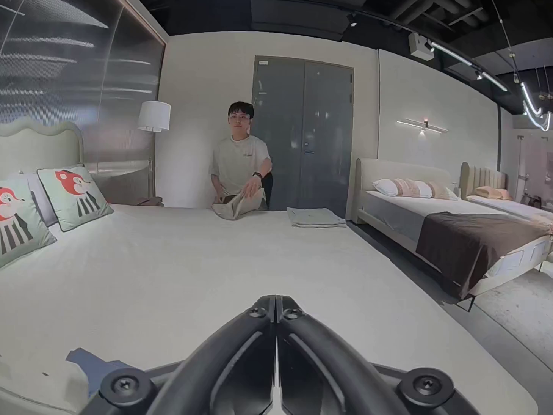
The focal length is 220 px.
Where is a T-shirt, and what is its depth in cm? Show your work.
Pixel: (235, 161)
Edge pixels: (219, 178), (256, 137)
Apparent span = √((256 − 219)² + (178 − 137)²) = 55 px
Real span ≈ 40.9 cm
Distance from the camera = focal length × real span / apparent span = 220 × 40.9 / 55 = 163.6 cm
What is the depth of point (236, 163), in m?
1.513
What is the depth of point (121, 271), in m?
0.517
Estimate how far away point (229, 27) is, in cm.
236.6
